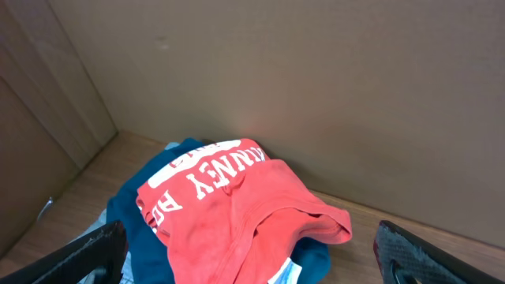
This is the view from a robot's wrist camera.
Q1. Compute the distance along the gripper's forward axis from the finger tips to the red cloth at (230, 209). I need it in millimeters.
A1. about 171 mm

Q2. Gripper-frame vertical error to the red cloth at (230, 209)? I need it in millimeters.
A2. 136 mm down

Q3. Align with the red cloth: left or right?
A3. left

